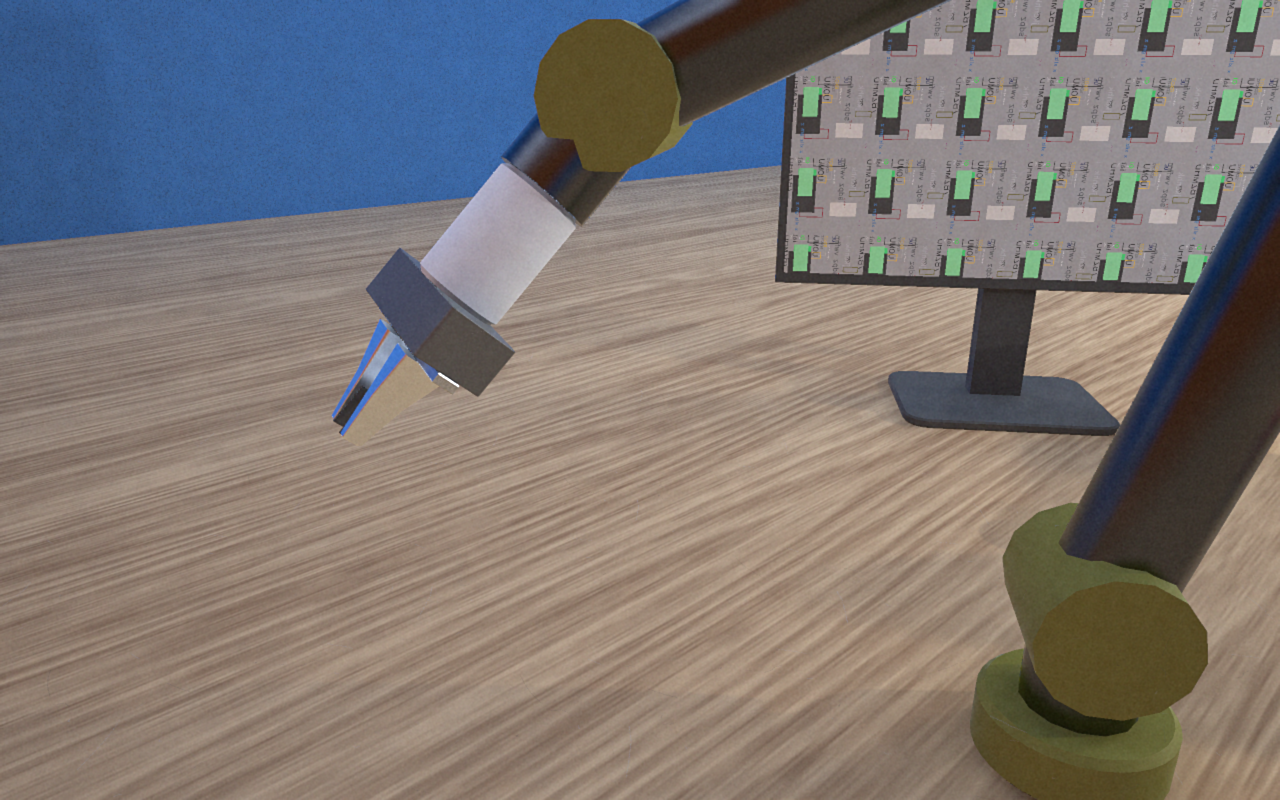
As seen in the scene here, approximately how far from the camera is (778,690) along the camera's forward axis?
54.5 cm

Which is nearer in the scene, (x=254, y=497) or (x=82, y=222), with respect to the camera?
(x=254, y=497)

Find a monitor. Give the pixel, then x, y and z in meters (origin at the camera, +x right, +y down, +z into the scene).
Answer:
[1026, 172], at (0.396, -0.233, 0.930)

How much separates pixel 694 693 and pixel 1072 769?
0.670 feet

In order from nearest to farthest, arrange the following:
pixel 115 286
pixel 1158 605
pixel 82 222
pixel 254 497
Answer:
1. pixel 1158 605
2. pixel 254 497
3. pixel 115 286
4. pixel 82 222

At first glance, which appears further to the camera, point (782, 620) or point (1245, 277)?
point (782, 620)

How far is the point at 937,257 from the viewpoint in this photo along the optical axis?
0.97 meters

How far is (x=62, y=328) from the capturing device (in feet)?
4.28

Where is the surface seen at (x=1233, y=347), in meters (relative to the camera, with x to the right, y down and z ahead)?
(0.254, -0.023, 0.389)

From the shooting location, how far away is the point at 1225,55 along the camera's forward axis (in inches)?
34.36

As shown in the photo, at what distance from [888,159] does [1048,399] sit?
32.4cm

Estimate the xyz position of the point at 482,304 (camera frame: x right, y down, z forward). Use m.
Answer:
(-0.086, -0.052, 0.495)

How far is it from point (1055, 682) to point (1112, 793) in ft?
0.21

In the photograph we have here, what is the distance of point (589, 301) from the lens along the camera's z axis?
1.47 meters

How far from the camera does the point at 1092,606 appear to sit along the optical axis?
0.42 meters

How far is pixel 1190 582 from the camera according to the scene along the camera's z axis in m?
0.66

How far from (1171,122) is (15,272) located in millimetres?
1841

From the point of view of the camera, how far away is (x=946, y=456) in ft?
2.89
